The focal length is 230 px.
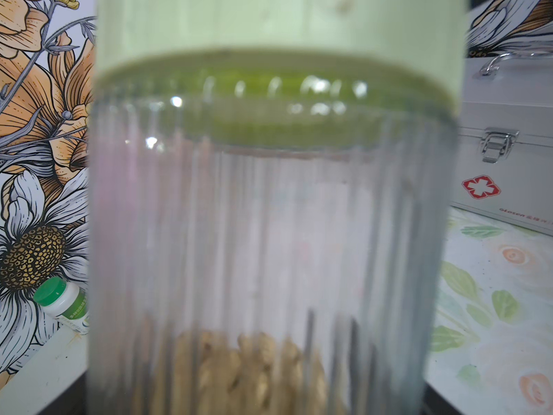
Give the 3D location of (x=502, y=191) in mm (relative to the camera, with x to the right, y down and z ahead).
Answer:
(311, -21, 359)

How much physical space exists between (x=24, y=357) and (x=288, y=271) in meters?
0.561

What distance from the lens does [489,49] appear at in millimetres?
417

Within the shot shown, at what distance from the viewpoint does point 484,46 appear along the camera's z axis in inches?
16.45

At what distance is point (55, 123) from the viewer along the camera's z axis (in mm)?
352

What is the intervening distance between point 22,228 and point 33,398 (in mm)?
244

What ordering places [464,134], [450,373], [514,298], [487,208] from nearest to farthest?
[450,373] → [514,298] → [464,134] → [487,208]

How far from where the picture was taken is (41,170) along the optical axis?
0.346m

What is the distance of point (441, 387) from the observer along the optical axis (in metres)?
0.267

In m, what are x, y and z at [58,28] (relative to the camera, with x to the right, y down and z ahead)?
(-0.357, -0.275, 0.335)

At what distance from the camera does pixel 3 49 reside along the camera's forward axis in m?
0.287

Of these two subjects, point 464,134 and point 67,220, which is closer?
point 464,134

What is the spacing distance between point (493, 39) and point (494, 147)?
20.8 centimetres

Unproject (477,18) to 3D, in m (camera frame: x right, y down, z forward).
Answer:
(0.320, -0.285, 0.404)

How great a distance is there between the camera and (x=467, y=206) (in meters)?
0.402

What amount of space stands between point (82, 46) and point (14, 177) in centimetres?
23.7

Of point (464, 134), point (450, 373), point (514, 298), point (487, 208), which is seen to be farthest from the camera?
point (487, 208)

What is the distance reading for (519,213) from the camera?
0.363m

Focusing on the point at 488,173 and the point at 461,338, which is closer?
the point at 461,338

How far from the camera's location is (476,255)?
35.8cm

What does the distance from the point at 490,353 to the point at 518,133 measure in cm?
24.0

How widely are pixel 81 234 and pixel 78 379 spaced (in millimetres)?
484

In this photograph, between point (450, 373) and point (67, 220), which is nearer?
point (450, 373)
